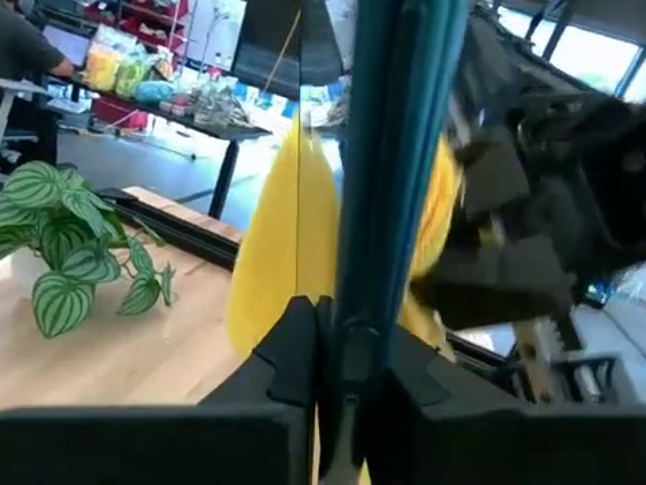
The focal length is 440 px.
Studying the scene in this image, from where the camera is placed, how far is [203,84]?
7.190 ft

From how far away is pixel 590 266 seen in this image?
0.589ft

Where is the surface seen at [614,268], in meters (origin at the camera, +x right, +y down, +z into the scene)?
(0.112, 0.010, 0.175)

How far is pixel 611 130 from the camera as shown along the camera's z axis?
0.173 m

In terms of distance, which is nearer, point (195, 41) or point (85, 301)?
point (85, 301)

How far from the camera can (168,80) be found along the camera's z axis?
2.158 m

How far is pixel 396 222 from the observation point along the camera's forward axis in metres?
0.063

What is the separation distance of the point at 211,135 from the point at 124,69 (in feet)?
1.716

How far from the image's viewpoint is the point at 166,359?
476 mm

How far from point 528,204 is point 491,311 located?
4.8cm

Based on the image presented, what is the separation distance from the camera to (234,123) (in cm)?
233.8

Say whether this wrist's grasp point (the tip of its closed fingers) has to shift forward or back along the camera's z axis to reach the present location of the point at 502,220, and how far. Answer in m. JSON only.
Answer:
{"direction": "forward", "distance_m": 0.073}

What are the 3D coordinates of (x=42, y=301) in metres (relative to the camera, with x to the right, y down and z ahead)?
(-0.262, 0.055, 0.388)

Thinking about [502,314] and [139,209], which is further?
[139,209]

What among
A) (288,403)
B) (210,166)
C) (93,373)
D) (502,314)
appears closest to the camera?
(288,403)

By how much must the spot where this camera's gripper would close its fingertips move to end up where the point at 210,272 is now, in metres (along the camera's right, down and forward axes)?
(-0.185, 0.029, 0.583)

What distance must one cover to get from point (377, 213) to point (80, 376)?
44.4 cm

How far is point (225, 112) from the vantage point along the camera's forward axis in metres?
2.271

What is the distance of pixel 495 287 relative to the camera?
169 millimetres

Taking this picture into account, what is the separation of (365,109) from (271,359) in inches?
1.66

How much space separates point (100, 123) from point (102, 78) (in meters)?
1.892

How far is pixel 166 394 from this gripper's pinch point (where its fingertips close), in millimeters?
381

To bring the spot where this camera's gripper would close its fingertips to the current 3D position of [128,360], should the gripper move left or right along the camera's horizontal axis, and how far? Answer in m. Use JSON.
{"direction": "left", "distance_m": 0.212}

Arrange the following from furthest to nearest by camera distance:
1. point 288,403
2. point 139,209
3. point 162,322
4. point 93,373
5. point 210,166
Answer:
1. point 210,166
2. point 139,209
3. point 162,322
4. point 93,373
5. point 288,403

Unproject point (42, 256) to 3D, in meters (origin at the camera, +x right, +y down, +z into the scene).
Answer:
(-0.281, 0.014, 0.416)

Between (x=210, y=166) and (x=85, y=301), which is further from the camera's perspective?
(x=210, y=166)

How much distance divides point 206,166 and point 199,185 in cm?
57.4
